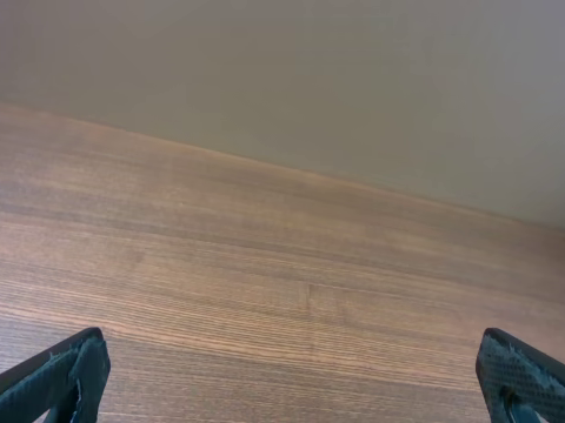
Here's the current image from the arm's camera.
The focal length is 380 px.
[request] Please give distance of point [337, 353] from point [526, 118]. In mm, please. Just the number.
[reply] 491
[request] For this image, is the camera closer to point [466, 214] or not, when compared with point [80, 188]?
[reply] no
[request] If I'm looking through this camera, how far away is point [337, 353], in mm? Just the number.
[reply] 317
